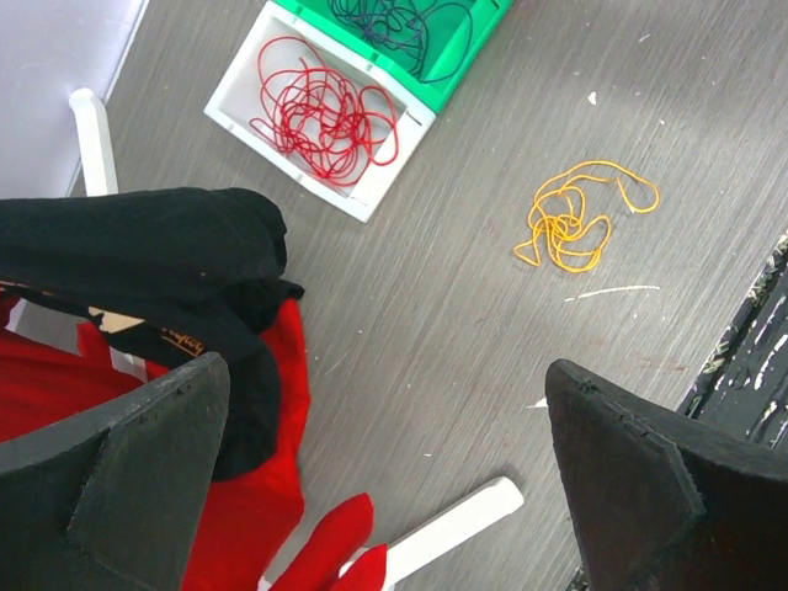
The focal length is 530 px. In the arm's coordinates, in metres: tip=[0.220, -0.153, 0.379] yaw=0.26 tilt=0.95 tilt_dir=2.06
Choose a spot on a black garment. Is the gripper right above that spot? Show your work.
Black garment: at (166, 257)
Where the gripper would land: (510, 332)
Offset right in the picture ~ -0.146 m
Offset up in the picture ~ 0.044 m
Picture right, in the arm's axes = (cos(yaw), sin(yaw)) = (cos(0.26), sin(0.26)) = (0.966, 0.257)
Picture up, in the arm's axes = (-sin(yaw), cos(yaw)) = (-0.257, 0.966)
Move = offset right * picture right + offset up * picture up = -0.146 * (0.966, 0.257) + 0.044 * (-0.257, 0.966) = (-0.152, 0.005) m
New position = tip + move = (0.220, -0.153) + (-0.152, 0.005) = (0.068, -0.148) m
Length of the move = sqrt((-0.152)**2 + 0.005**2) = 0.152 m
Lined up (within 0.02 m)? 0.152 >= 0.02, so no
